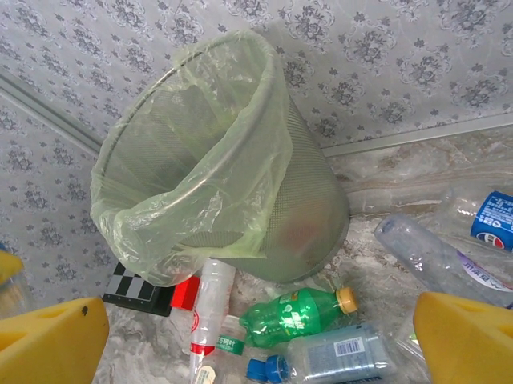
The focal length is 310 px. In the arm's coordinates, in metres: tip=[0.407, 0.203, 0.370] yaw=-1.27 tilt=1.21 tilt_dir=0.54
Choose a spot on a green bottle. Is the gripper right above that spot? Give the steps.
Green bottle: pixel (303, 312)
Spot straight below the gripper: below the picture
Error right in the picture ≈ -0.118 m
Error up in the picture ≈ 0.106 m
Picture right, in the arm's axes = (cos(yaw), sin(yaw)) = (cos(-1.27), sin(-1.27)) = (0.296, -0.955)
Picture up, in the arm's axes = (-sin(yaw), cos(yaw)) = (0.955, 0.296)
Move = error right × picture right + error up × picture up = -0.118 × (0.296, -0.955) + 0.106 × (0.955, 0.296) = (0.066, 0.144) m
Target = tip + move = (0.407, 0.203) + (0.066, 0.144) = (0.473, 0.347) m
Distance to move = √(0.066² + 0.144²) = 0.158 m
Lined up (within 0.02 m)? 0.158 ≥ 0.02, so no
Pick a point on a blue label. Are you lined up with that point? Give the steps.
Blue label: pixel (492, 227)
Spot straight below the gripper: below the picture
Error right in the picture ≈ 0.110 m
Error up in the picture ≈ 0.150 m
Picture right, in the arm's axes = (cos(yaw), sin(yaw)) = (cos(-1.27), sin(-1.27)) = (0.296, -0.955)
Picture up, in the arm's axes = (-sin(yaw), cos(yaw)) = (0.955, 0.296)
Move = error right × picture right + error up × picture up = 0.110 × (0.296, -0.955) + 0.150 × (0.955, 0.296) = (0.176, -0.061) m
Target = tip + move = (0.407, 0.203) + (0.176, -0.061) = (0.583, 0.142) m
Distance to move = √(0.176² + (-0.061)²) = 0.186 m
Lined up (within 0.02 m)? 0.186 ≥ 0.02, so no
